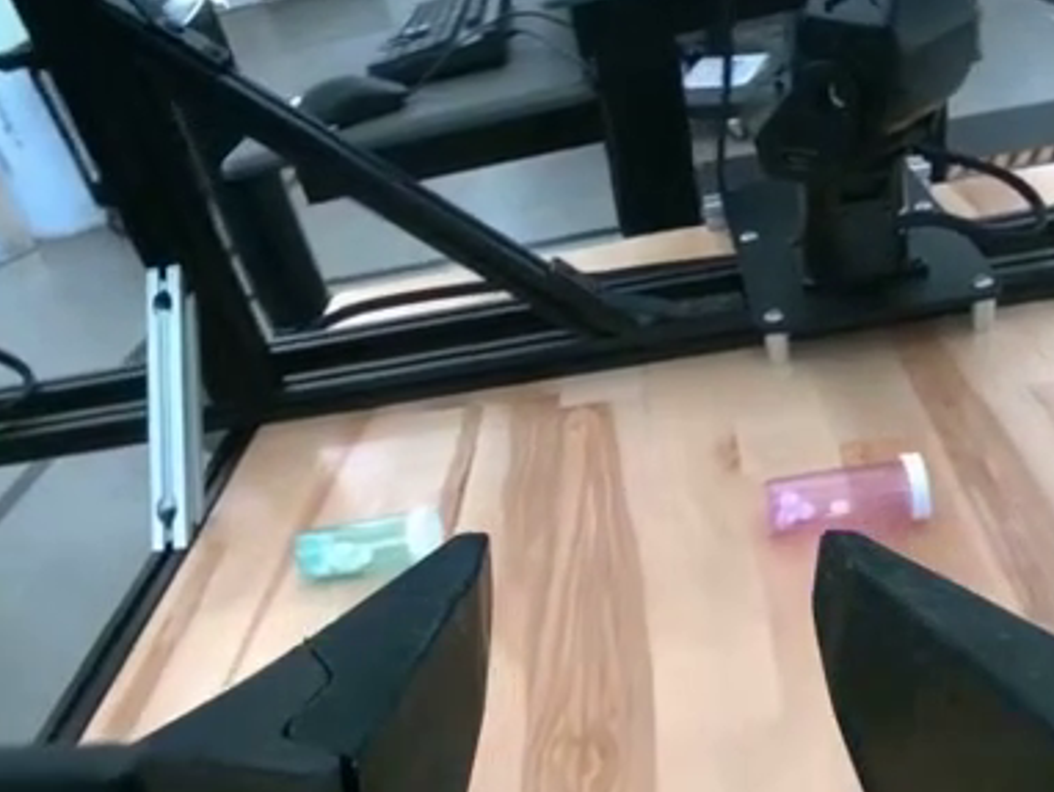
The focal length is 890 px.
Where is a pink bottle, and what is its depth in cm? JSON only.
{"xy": [851, 495], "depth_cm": 36.4}
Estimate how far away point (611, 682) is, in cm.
32.4
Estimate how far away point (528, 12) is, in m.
1.103
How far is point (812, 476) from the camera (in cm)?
37.8
